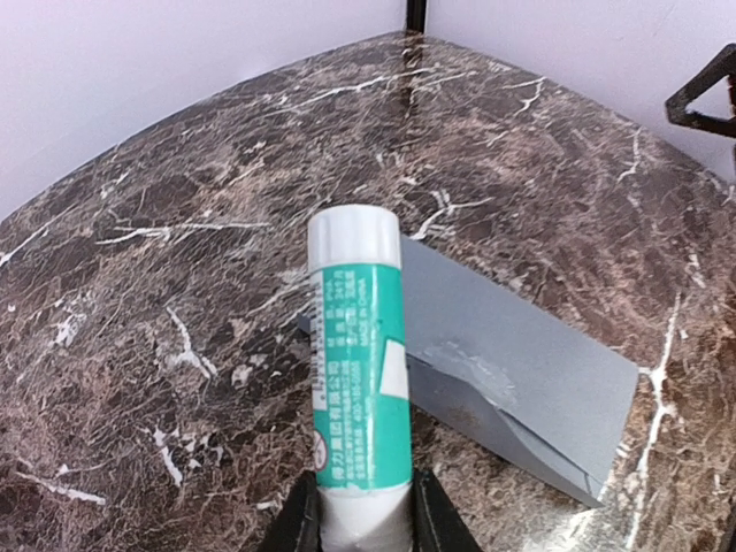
Seen from the camera, point (222,83) lies at a depth of 51.1 centimeters.
From the look of it, point (144,238) is 31.0 centimeters from the camera.
The z-distance from the camera to point (262,357) is 24.4 centimeters.
A string stretched from point (262,357) to point (144,238) would measure 16.6 centimeters.
The distance of point (222,83) from point (568,300) is about 52.8 centimeters.
In this image, the depth of point (503,200) is roughly 33.6 centimeters.
